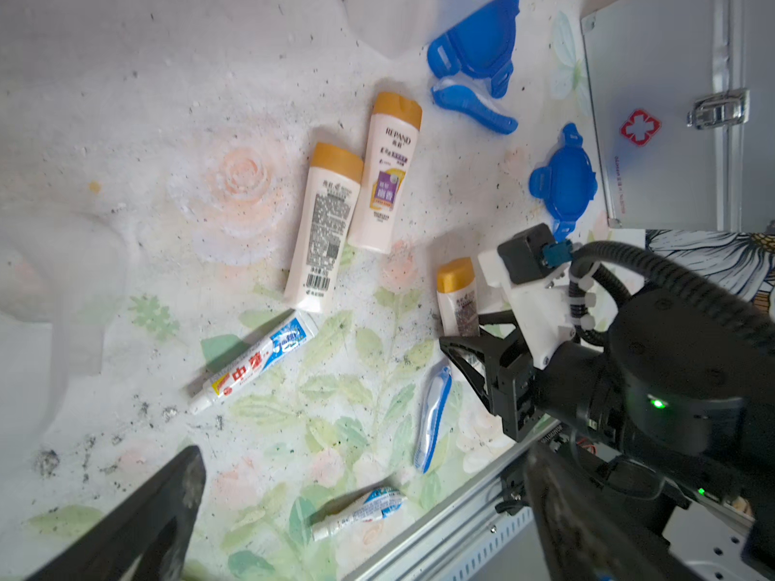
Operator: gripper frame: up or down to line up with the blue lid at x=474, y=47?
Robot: up
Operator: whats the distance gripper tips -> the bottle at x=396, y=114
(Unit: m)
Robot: 0.242 m
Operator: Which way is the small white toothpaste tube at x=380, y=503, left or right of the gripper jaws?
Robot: right
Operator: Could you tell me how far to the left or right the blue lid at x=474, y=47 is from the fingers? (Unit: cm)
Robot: right 9.8 cm
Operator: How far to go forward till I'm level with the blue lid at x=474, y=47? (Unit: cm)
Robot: 30.1 cm
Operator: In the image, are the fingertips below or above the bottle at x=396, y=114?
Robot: below
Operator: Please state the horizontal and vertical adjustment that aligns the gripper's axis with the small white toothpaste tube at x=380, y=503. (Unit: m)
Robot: right 0.012 m / down 0.245 m
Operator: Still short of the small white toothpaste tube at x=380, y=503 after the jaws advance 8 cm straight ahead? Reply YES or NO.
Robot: YES
